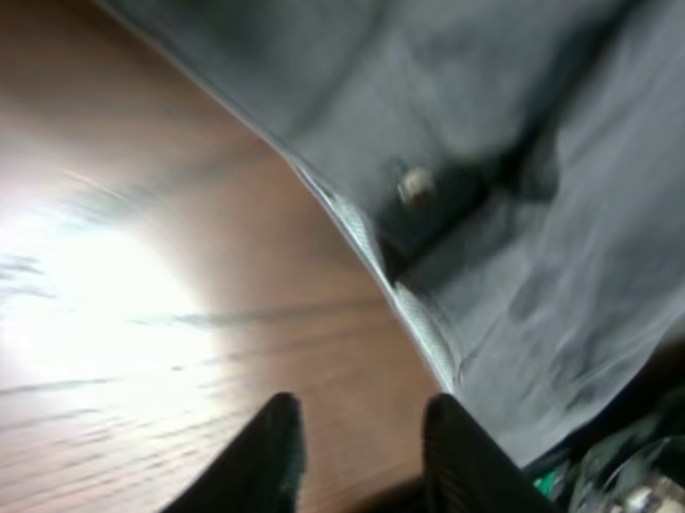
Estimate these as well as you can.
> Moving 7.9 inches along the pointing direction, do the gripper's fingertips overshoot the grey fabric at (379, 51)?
Yes
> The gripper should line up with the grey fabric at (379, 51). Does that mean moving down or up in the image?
Up
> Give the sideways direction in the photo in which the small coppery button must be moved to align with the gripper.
Left
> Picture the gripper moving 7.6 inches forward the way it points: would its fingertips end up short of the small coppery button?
No
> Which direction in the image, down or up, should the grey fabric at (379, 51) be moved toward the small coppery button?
Down
